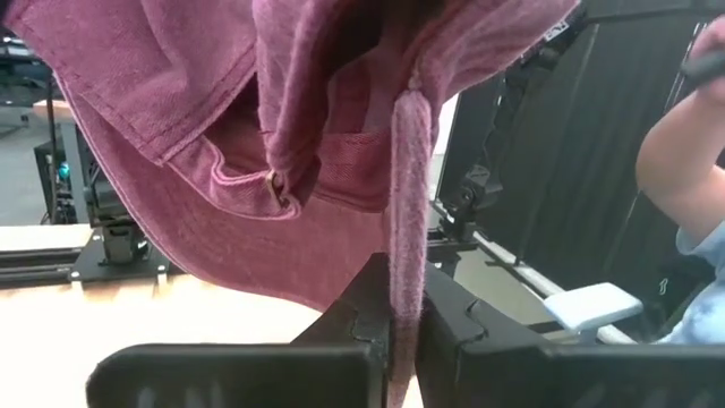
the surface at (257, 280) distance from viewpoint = 16.5 cm
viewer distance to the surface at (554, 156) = 220.6 cm
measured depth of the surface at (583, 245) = 205.0 cm
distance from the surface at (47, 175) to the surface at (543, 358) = 283.6 cm
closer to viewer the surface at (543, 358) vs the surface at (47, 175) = the surface at (543, 358)
